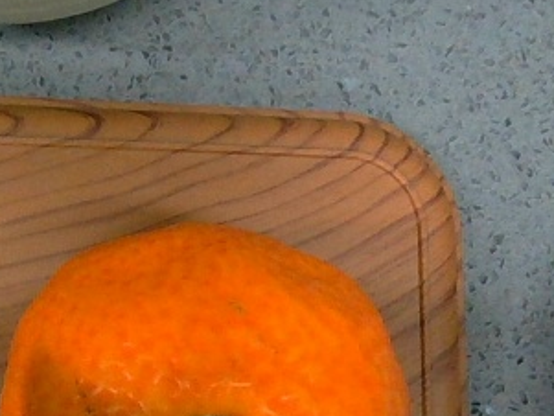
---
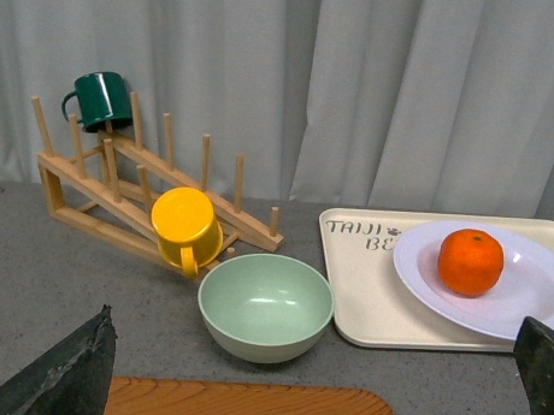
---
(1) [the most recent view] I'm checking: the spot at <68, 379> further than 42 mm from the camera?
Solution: yep
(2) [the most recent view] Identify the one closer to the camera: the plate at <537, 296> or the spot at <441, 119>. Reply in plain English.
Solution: Closer: the plate at <537, 296>
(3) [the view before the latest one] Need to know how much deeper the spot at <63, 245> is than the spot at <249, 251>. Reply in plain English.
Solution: 55 mm farther.
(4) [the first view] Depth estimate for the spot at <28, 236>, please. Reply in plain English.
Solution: Roughly 171 mm.
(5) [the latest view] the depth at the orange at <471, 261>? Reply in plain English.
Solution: Somewhere near 540 mm.
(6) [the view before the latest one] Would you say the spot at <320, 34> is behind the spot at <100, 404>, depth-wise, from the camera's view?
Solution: yep
